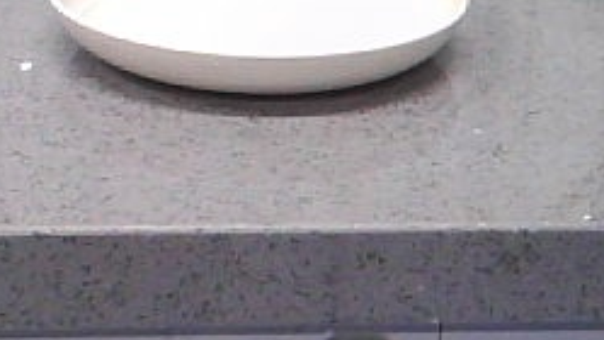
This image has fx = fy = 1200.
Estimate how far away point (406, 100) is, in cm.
52.1
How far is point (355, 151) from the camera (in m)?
0.472
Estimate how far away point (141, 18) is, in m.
0.585
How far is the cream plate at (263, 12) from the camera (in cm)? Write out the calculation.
Physical size ≈ 19.1 cm
Edge pixels: (59, 12), (462, 12)
Size in the image = 462 − 59 = 403 px
Distance from the camera = focal length × physical size ÷ size in the image = 1200 × 19.1 ÷ 403 = 56.9 cm
